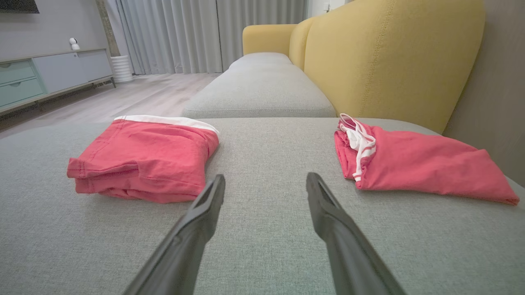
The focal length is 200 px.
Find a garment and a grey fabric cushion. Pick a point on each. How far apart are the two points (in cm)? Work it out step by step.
Garment: at (142, 161), depth ≈ 20.8 cm
Grey fabric cushion: at (79, 239), depth ≈ 20.0 cm
Offset across the image ≈ 10.3 cm
Depth offset = 20.8 − 20.0 = 0.8 cm
Distance = √(offset across the image² + depth offset²) = √(10.3² + 0.8²) = 10.3 cm
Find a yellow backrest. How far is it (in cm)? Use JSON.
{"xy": [392, 48], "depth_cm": 51.6}
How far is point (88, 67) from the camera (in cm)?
230.3
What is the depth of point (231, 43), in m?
3.439
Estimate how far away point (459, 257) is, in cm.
18.1
